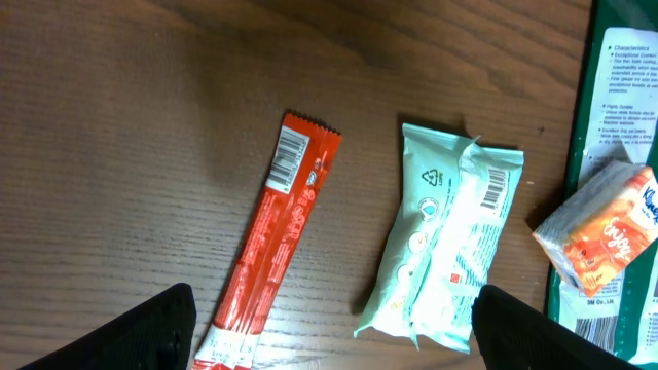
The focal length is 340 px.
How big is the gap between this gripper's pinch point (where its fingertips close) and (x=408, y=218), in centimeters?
10.4

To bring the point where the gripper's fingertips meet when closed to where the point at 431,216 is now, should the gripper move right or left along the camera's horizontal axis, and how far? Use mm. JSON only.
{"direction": "right", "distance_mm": 55}

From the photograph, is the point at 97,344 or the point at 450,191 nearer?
the point at 97,344

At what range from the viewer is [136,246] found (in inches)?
6.99

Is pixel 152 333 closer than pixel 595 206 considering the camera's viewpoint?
Yes

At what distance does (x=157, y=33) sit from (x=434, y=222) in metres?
0.171

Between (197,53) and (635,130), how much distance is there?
273mm

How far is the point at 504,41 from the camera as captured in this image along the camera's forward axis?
201 mm

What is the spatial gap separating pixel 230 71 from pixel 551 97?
0.199 meters

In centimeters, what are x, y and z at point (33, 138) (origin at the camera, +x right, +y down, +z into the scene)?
(-14.3, -2.3, 15.9)

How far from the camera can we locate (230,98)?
6.86 inches

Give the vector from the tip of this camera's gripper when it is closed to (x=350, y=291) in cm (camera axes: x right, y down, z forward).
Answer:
(1.3, 3.2, 11.4)

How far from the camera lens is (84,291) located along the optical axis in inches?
6.93

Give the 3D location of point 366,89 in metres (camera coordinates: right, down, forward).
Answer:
(0.020, -0.054, 0.188)

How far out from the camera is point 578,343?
0.202ft

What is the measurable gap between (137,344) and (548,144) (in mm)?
247

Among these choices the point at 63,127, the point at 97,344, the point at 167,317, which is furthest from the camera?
the point at 63,127

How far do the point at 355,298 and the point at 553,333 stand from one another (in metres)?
0.154

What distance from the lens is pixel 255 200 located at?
0.612ft

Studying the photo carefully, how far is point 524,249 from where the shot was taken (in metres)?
0.232

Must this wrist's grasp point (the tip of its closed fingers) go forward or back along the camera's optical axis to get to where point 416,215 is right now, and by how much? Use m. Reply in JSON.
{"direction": "forward", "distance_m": 0.087}

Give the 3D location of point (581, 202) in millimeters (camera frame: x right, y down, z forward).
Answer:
(159, 11, 210)

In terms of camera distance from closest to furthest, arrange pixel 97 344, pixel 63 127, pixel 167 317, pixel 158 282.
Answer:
1. pixel 97 344
2. pixel 167 317
3. pixel 63 127
4. pixel 158 282

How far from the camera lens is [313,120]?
7.29 inches

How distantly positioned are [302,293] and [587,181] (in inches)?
7.92

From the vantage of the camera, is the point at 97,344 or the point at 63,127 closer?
the point at 97,344

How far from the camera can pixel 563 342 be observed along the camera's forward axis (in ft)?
0.203
